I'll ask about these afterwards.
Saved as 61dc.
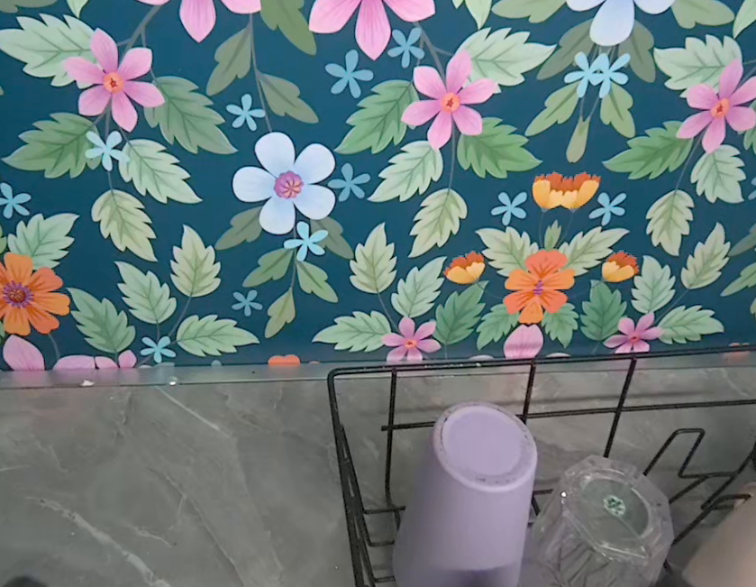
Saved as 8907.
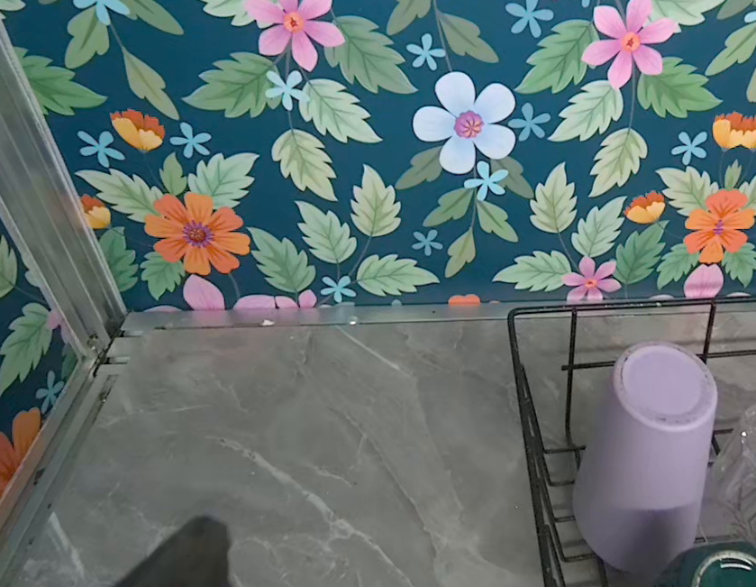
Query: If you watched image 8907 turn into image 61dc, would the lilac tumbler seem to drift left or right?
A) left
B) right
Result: A) left
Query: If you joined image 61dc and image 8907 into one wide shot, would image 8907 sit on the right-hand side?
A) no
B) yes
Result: A) no
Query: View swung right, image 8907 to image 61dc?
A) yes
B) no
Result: A) yes
